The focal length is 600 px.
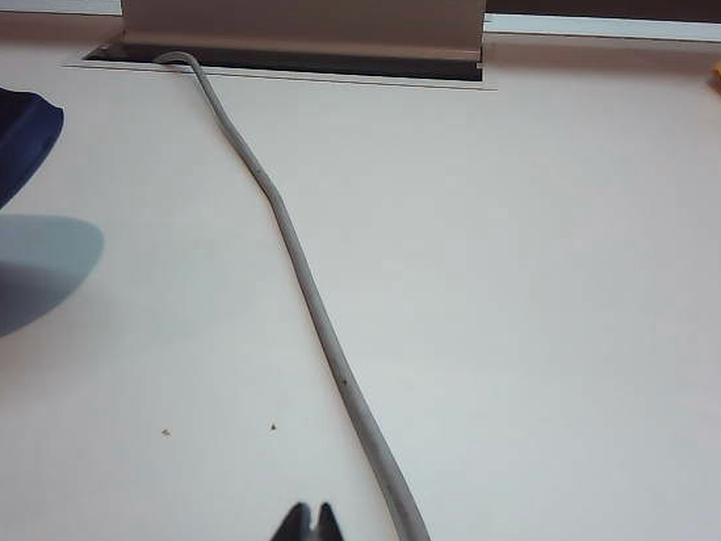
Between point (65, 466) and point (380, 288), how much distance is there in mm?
160

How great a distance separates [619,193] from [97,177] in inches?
13.29

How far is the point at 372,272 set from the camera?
12.52 inches

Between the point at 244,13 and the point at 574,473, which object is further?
the point at 244,13

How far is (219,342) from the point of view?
0.278 m

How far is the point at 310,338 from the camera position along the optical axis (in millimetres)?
280

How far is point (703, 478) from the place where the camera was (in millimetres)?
220

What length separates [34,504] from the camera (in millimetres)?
215

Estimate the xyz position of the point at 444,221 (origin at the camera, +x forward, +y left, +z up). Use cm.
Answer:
(35.7, -5.0, 2.9)

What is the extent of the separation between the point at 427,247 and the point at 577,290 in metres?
0.083

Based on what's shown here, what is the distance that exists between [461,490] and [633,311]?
0.450ft

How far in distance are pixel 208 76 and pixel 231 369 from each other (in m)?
0.358

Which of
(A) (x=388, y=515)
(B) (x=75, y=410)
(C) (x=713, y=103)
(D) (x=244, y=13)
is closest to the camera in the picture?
(A) (x=388, y=515)

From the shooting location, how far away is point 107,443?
0.771 feet

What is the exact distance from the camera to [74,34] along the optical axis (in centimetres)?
62.7

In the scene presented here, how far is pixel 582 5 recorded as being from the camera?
589 mm

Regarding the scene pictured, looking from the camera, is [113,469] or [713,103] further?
[713,103]

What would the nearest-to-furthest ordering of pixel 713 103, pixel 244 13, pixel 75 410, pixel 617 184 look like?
pixel 75 410 → pixel 617 184 → pixel 713 103 → pixel 244 13

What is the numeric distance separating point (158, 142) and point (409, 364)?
0.275m

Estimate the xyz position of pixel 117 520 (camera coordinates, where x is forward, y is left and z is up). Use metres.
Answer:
(0.210, 0.085, -0.088)

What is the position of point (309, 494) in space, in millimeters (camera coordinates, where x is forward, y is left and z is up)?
(216, 19, -81)

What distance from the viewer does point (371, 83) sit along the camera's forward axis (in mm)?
527

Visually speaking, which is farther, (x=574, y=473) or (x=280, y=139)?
(x=280, y=139)
